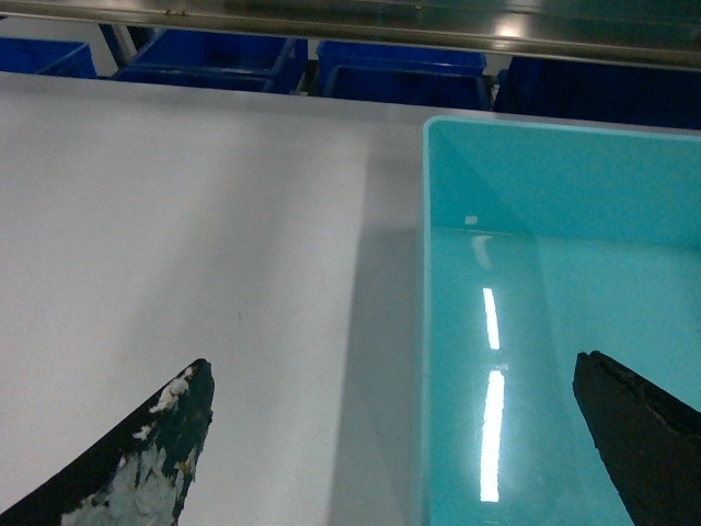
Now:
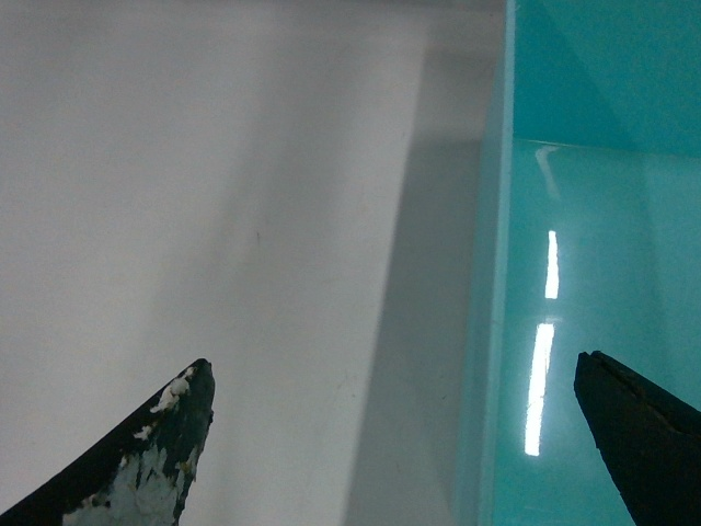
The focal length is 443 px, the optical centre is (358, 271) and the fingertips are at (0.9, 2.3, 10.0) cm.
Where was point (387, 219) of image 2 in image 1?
[345, 297]
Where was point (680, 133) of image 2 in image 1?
[558, 222]
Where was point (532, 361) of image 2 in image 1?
[484, 402]
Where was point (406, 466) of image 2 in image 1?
[374, 498]
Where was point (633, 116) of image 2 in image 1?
[523, 211]
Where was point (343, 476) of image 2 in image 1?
[321, 508]
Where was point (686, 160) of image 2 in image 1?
[567, 241]
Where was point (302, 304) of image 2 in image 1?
[279, 369]
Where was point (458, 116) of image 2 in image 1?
[397, 210]
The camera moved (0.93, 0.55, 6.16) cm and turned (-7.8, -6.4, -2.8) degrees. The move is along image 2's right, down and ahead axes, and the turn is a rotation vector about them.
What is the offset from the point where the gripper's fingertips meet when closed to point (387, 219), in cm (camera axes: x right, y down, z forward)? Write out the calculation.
Match in image 1: (345, 297)
Lens distortion: small
With the camera's turn undone = (345, 297) rotated by (7.8, 6.4, 2.8) degrees = (395, 237)
Parallax in y = 237 − 219 = 18 px
Pixels from centre = 237 − 271 = -34 px
Depth = (focal length × move down − pixels from centre × move ahead) ÷ parallax = (443 × 0.55 − (-34) × 6.16) ÷ 18 = (243.65 − (-209.44)) ÷ 18 = 453.09 ÷ 18 = 25.2 cm
Right of the camera = (x − centre x) × depth ÷ focal length = (387 − 358) × 25.2 ÷ 443 = 1.6 cm
Down from the camera = (y − centre y) × depth ÷ focal length = (219 − 271) × 25.2 ÷ 443 = -3.0 cm
From the fingertips = (right, down, depth) − fingertips = (1.6, -3.0, 25.2) − (0.9, 2.3, 10.0) = (0.7, -5.3, 15.2) cm
Is that point where the fingertips would close? no
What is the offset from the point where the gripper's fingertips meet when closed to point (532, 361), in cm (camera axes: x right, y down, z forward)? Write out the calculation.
Match in image 1: (484, 402)
Lens distortion: too large to triangulate
Depth by eye ≈ 21.6 cm
Right of the camera = (x − centre x) × depth ÷ focal length = (532 − 358) × 21.6 ÷ 443 = 8.5 cm
Down from the camera = (y − centre y) × depth ÷ focal length = (361 − 271) × 21.6 ÷ 443 = 4.4 cm
From the fingertips = (right, down, depth) − fingertips = (8.5, 4.4, 21.6) − (0.9, 2.3, 10.0) = (7.6, 2.1, 11.6) cm
Is that point where the fingertips would close? no
